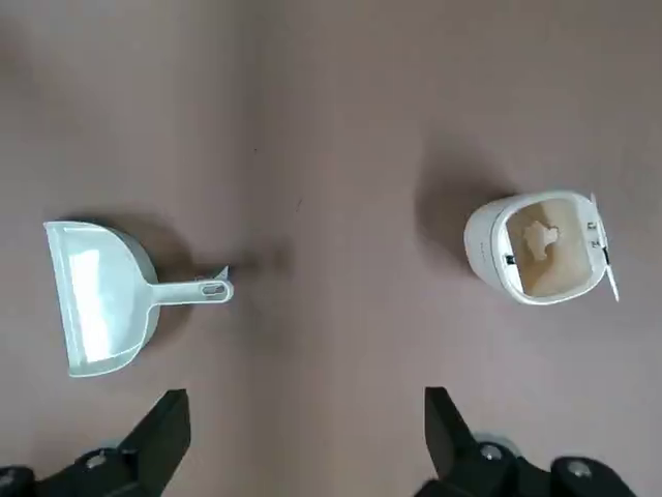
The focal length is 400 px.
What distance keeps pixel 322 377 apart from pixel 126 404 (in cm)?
30.9

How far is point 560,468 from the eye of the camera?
0.089 m

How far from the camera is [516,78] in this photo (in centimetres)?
57.4

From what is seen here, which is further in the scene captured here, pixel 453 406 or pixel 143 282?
pixel 143 282

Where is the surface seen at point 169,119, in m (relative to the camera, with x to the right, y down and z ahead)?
(-0.238, -0.191, 0.582)

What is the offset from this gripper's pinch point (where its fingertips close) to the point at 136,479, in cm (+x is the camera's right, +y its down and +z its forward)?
(-4.4, 0.6, -5.0)

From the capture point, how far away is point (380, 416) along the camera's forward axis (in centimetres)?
62.1

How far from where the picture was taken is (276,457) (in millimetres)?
628

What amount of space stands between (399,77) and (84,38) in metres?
0.457

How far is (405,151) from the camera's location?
0.585 meters

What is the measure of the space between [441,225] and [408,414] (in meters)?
0.297

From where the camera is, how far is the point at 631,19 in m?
0.567

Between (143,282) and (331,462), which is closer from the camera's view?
(143,282)

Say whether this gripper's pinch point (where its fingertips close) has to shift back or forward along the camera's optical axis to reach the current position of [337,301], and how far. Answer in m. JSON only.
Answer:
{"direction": "forward", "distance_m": 0.450}

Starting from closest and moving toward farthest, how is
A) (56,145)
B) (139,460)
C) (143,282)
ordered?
(139,460) < (143,282) < (56,145)

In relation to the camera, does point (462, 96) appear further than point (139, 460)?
Yes

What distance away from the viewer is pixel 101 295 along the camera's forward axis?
0.607m

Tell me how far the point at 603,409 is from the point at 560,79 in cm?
50.6

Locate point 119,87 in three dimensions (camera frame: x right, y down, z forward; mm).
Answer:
(-310, -237, 578)

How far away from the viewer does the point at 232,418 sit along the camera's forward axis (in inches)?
24.53

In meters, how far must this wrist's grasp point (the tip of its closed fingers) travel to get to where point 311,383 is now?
0.487

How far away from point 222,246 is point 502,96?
464 mm

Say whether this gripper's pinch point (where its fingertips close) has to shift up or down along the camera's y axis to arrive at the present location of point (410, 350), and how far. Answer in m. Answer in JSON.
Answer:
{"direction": "down", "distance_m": 0.098}

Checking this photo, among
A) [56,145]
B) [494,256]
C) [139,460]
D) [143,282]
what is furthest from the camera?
[56,145]

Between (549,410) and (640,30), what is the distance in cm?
57.3

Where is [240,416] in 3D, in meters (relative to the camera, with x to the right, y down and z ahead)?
(-0.143, 0.260, 0.623)

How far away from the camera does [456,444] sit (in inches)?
4.12
